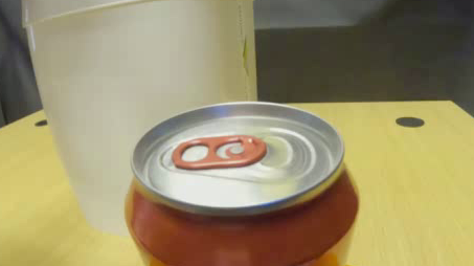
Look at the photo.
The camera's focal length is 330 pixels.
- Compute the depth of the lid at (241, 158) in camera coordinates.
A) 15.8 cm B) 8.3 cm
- B)
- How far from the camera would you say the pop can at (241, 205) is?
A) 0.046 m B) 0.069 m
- B)
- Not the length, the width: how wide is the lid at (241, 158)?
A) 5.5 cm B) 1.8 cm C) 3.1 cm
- A)
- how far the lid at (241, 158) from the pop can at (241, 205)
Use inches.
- 0.7 in
